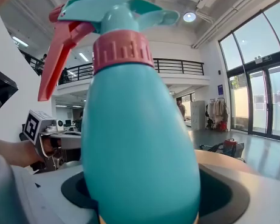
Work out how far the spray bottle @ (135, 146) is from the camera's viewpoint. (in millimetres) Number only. 73
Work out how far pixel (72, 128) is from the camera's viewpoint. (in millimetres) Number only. 6300
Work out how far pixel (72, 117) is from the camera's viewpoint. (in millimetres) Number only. 8286
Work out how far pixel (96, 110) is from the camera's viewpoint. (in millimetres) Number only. 85
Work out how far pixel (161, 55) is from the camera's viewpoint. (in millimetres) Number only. 3890
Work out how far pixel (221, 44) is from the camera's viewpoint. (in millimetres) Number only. 2664
